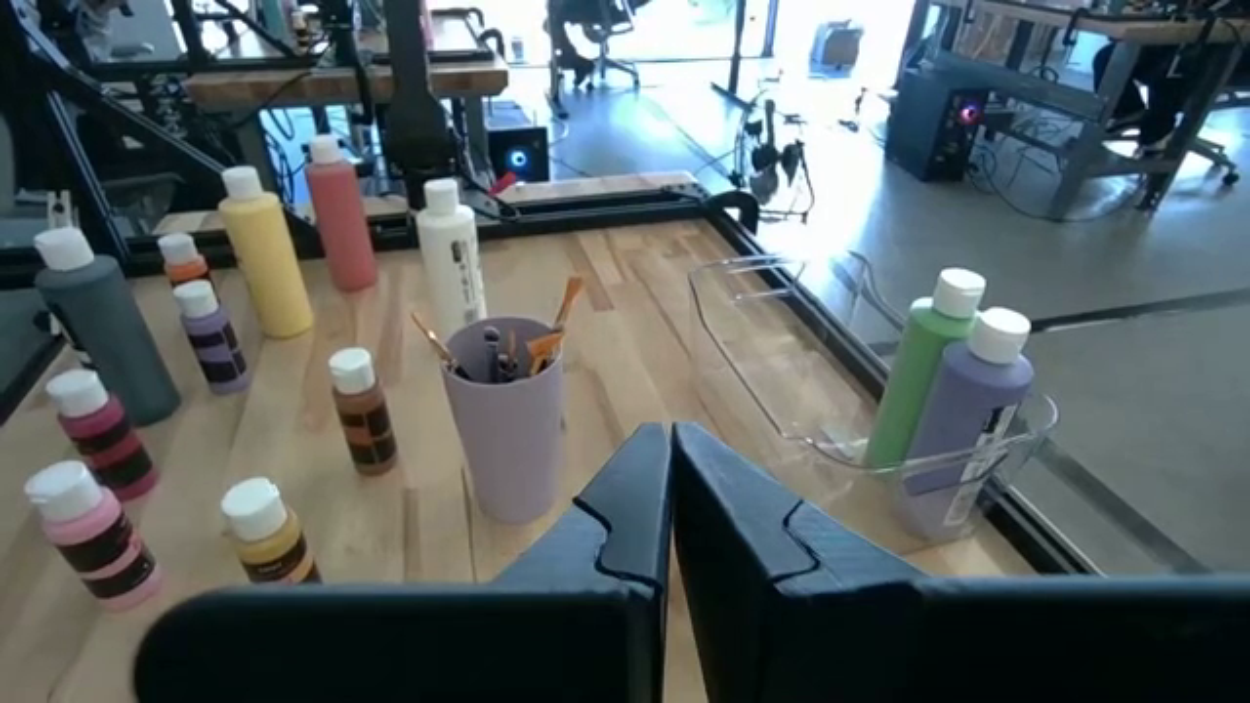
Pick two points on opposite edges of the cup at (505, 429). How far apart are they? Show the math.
Actual span ≈ 13.9 cm
Edge pixels: (499, 317), (510, 522)
Apparent span = √((510 - 499)² + (522 - 317)²) = 205 px
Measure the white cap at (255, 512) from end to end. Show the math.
Actual span ≈ 3.0 cm
Edge pixels: (242, 483), (266, 535)
Apparent span = √((266 - 242)² + (535 - 483)²) = 57 px
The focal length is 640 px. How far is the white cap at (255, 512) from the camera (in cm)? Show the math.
Distance = focal length × actual span / apparent span = 640 × 3.0 / 57 = 33.7 cm
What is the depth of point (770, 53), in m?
4.879
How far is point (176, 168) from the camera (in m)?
0.684
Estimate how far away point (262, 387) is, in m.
0.562
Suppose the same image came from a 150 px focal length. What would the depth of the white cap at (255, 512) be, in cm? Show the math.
Distance = focal length × actual span / apparent span = 150 × 3.0 / 57 = 7.9 cm
